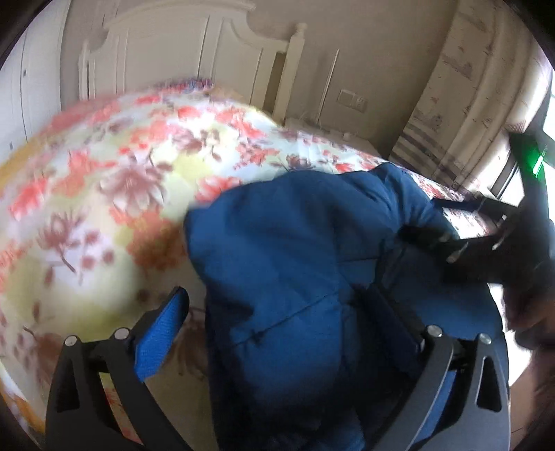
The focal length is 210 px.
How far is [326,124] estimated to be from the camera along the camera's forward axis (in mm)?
1044

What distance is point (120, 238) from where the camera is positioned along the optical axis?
0.145 meters

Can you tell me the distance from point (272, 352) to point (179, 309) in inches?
2.11

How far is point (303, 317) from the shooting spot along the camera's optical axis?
3.80 inches

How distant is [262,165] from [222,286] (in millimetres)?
249

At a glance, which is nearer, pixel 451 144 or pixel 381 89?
pixel 451 144

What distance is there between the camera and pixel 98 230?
0.442 feet

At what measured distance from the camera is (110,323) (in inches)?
4.31

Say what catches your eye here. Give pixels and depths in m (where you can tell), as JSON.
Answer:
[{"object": "flowered bed", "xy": [104, 180], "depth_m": 0.163}, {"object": "blue padded jacket", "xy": [295, 264]}]

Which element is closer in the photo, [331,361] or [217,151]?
[331,361]

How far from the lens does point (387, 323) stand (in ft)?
0.272

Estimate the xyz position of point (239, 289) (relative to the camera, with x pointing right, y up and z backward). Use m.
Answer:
(-0.018, -0.029, -0.100)

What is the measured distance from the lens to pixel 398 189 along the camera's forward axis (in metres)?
0.199

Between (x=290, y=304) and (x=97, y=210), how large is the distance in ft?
0.594

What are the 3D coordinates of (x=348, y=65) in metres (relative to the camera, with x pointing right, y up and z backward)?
(0.365, 0.830, -0.809)

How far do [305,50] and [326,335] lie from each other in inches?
45.37

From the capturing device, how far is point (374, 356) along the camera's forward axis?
80 mm

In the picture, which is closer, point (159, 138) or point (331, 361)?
point (331, 361)
